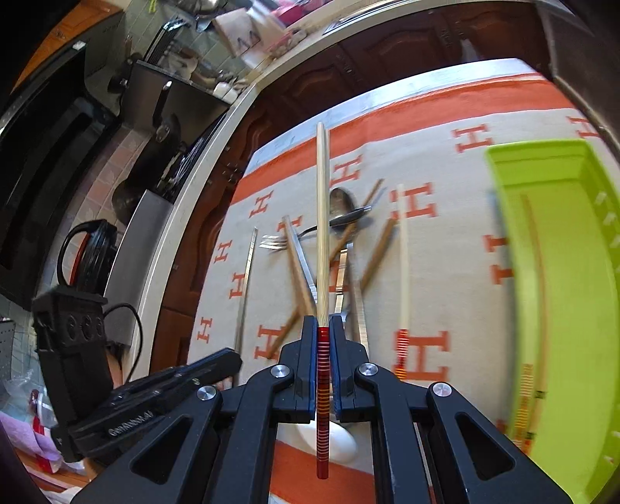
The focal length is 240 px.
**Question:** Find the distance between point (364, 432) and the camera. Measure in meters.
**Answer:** 0.163 m.

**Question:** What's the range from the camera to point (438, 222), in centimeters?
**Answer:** 19.8 cm.

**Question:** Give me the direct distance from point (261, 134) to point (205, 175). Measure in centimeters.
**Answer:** 30.9 cm.

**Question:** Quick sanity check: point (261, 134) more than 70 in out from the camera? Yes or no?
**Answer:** No.

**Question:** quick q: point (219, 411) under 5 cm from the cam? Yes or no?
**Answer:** No.

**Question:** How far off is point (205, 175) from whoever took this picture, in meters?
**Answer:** 0.516 m.

